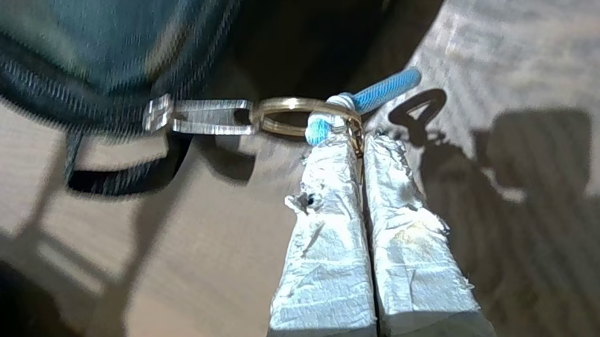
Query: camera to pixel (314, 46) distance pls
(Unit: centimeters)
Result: 28.4 cm, roughly.
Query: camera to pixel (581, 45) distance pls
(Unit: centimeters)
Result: 23.4 cm, roughly.
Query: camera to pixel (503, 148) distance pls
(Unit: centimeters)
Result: 25.6 cm, roughly.
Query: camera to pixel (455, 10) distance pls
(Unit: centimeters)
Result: 25.4 cm, roughly.
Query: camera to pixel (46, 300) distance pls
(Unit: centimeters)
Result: 39.2 cm, roughly.
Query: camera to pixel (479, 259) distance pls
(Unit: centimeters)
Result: 27.0 cm, roughly.
